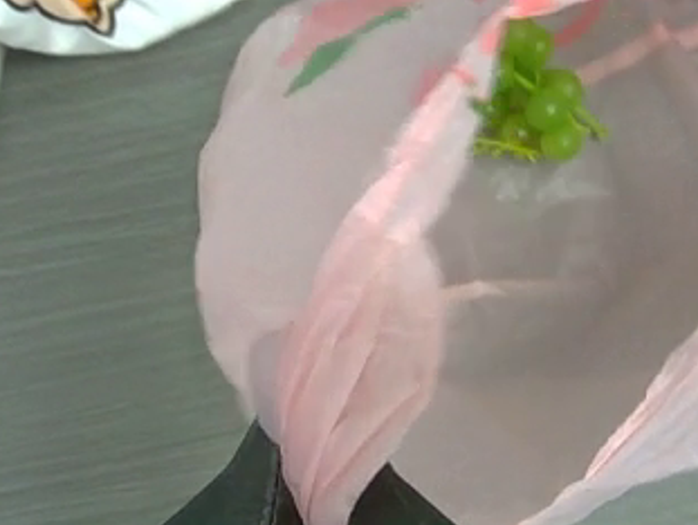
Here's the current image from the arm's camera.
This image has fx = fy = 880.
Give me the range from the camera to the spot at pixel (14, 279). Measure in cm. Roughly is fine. Approx. 43 cm
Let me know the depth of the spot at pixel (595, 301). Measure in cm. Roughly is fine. Approx. 43 cm
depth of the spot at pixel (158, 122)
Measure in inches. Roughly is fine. Approx. 18 in
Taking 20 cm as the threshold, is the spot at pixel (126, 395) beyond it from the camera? Yes
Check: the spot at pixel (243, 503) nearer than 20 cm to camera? Yes
